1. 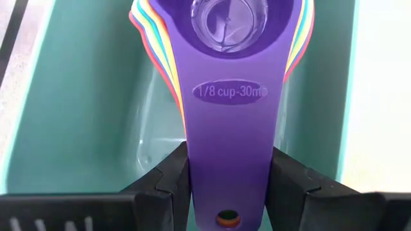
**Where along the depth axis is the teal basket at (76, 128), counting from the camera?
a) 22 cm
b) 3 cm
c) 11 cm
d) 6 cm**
c

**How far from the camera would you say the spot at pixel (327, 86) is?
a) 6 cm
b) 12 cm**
b

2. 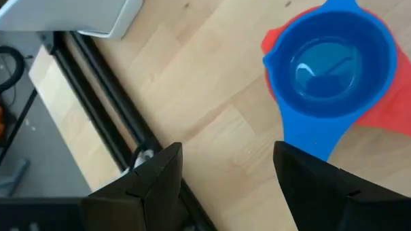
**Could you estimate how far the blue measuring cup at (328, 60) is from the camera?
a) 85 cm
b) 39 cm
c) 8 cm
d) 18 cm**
d

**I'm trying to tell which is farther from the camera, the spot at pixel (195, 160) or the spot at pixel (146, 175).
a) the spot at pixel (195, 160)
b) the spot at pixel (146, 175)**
a

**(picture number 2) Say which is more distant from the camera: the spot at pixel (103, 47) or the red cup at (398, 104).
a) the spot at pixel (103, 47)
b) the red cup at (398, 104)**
a

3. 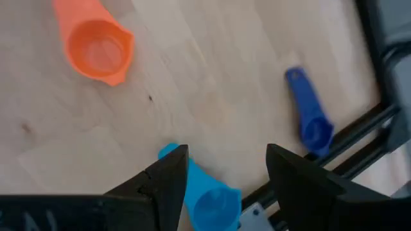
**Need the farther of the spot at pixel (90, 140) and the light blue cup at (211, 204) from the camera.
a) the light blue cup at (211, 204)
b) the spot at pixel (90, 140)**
a

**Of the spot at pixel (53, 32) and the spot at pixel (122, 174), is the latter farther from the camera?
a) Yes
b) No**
a

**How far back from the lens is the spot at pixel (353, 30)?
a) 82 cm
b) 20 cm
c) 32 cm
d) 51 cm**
c

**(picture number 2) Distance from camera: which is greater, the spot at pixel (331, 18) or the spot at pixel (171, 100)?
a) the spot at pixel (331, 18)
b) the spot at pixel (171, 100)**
b

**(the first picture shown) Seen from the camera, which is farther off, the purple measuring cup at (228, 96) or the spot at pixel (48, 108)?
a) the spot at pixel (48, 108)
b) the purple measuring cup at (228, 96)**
a

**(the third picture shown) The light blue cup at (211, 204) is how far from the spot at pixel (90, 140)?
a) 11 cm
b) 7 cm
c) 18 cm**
c

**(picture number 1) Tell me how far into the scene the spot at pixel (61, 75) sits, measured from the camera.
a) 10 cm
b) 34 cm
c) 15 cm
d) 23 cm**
a

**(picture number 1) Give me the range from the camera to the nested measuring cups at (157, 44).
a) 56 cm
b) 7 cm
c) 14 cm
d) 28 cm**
b

